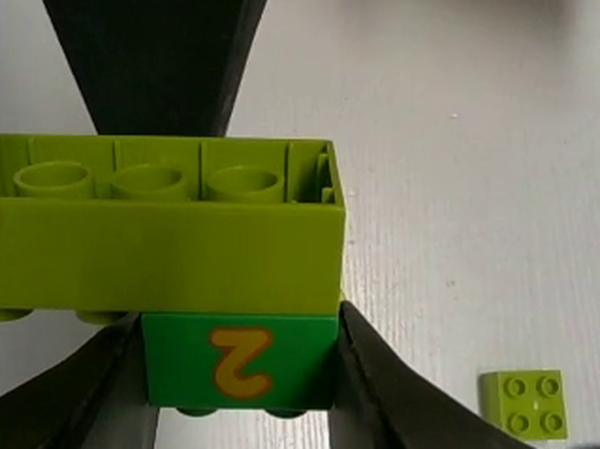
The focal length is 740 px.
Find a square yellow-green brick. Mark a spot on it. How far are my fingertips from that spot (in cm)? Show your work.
Where the fingertips would meet: pixel (245, 318), depth ≈ 14.9 cm
Square yellow-green brick: pixel (521, 402), depth ≈ 33.8 cm
Ahead = object depth − fingertip depth = 33.8 − 14.9 = 18.9 cm
Right of the fingertips ≈ 11.9 cm
Down from the fingertips ≈ 6.0 cm
Distance = √(ahead² + right² + down²) = √(18.9² + 11.9² + 6.0²) = 23.1 cm
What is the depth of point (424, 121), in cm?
38.9
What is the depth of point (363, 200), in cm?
37.4
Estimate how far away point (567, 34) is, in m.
0.412
